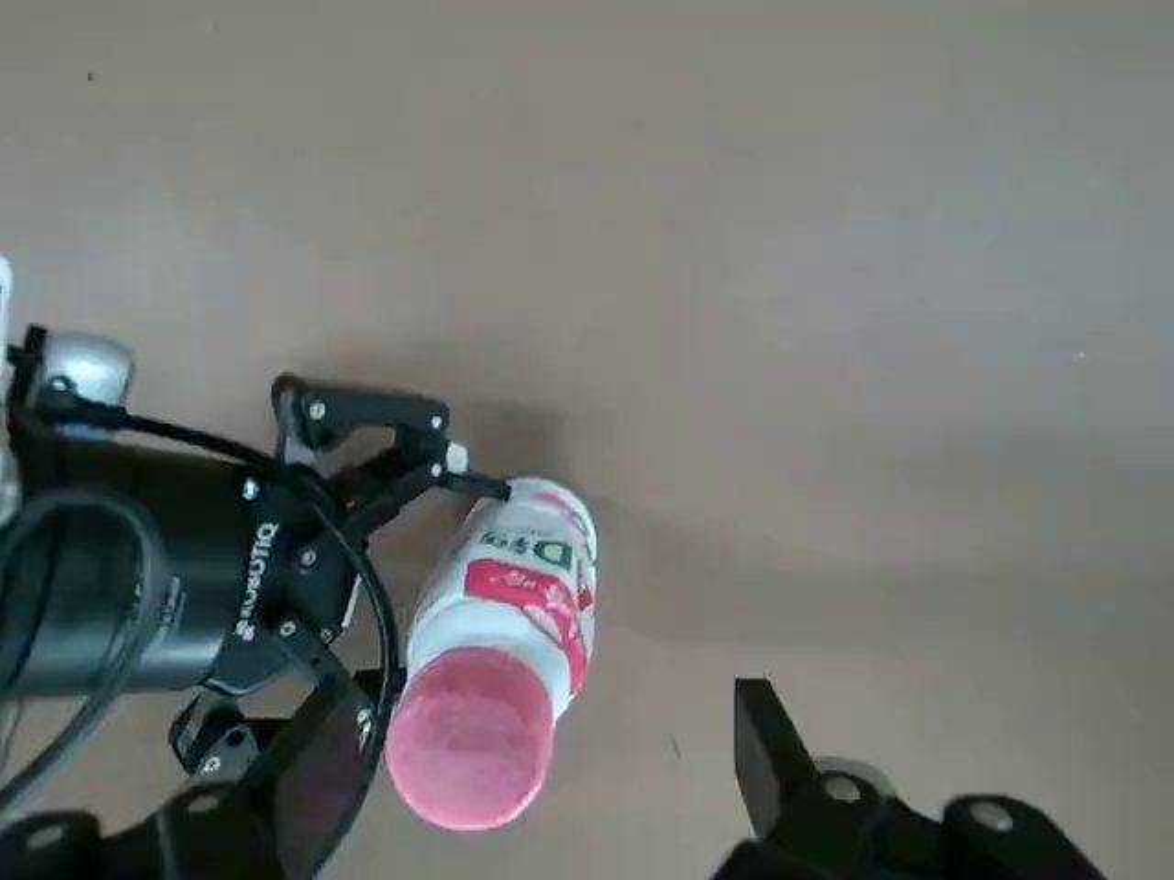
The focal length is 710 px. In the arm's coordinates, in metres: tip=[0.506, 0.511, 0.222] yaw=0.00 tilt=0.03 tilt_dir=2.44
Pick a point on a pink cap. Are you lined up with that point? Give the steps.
Pink cap: at (472, 734)
Where the gripper would land: (572, 576)
Error right in the picture: about -0.021 m
Error up in the picture: about -0.018 m
Picture right, in the arm's axes = (cos(yaw), sin(yaw)) = (cos(0.00), sin(0.00)) = (1.000, 0.000)
Picture up, in the arm's axes = (-sin(yaw), cos(yaw)) = (0.000, 1.000)
Move = error right * picture right + error up * picture up = -0.021 * (1.000, 0.000) + (-0.018) * (0.000, 1.000) = (-0.021, -0.018) m
Goal = tip + move = (0.506, 0.511) + (-0.021, -0.018) = (0.485, 0.493) m
Distance to move = sqrt((-0.021)^2 + (-0.018)^2) = 0.028 m
Lined up (within 0.02 m)? 0.028 >= 0.02, so no
